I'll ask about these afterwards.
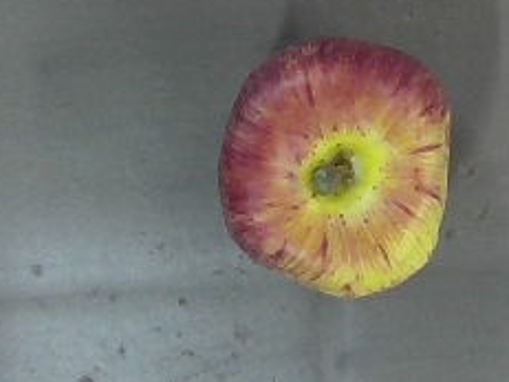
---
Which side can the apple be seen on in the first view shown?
right
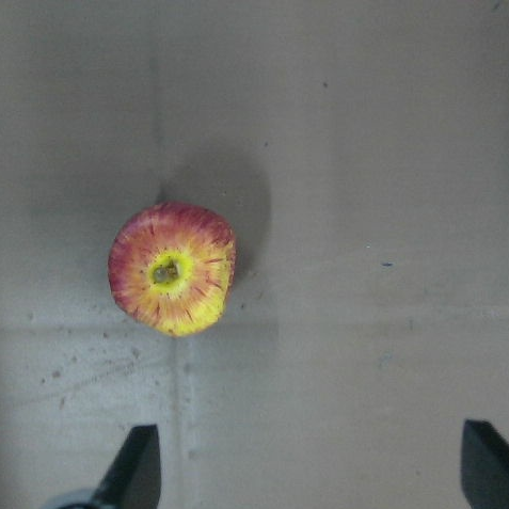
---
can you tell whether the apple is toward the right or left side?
left
